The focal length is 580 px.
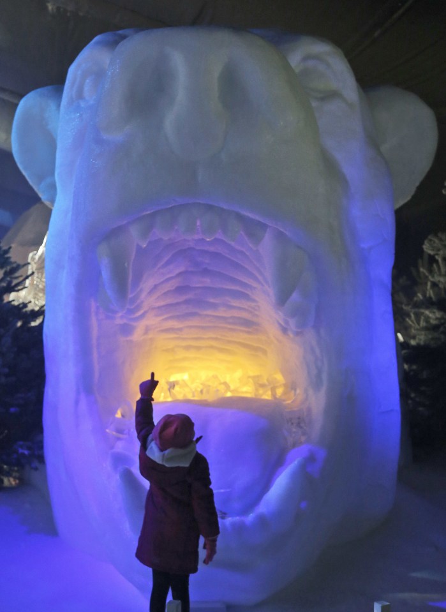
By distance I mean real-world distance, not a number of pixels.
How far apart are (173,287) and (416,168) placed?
2.88 feet

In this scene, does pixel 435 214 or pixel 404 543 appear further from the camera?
pixel 435 214

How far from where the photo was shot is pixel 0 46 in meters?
3.43

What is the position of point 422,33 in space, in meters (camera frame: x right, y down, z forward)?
(1.07, -1.46, 3.13)

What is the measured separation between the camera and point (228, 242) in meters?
1.53

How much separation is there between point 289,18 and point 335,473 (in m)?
2.49

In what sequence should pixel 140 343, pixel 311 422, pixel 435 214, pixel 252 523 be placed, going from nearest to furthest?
pixel 252 523
pixel 311 422
pixel 140 343
pixel 435 214

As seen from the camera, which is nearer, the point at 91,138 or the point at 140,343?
the point at 91,138

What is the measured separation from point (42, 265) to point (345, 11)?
2442 millimetres

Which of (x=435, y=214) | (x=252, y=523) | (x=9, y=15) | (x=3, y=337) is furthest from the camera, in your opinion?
(x=435, y=214)

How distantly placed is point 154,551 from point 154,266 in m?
0.75

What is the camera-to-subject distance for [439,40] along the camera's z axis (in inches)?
125

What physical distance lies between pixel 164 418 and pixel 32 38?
9.88 ft

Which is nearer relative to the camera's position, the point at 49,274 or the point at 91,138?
the point at 91,138

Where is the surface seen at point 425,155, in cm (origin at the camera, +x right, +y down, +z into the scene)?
(66, -49, 188)

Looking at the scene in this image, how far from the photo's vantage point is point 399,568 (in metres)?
1.57

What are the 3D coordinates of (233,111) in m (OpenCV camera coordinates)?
(0.02, -0.42, 1.26)

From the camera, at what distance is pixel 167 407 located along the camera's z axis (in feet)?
5.19

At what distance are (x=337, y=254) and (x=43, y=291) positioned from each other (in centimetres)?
286

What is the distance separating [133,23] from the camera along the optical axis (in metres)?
3.18

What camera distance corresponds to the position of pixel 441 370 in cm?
303

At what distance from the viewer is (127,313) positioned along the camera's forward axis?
1624 millimetres

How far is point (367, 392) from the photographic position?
60.5 inches
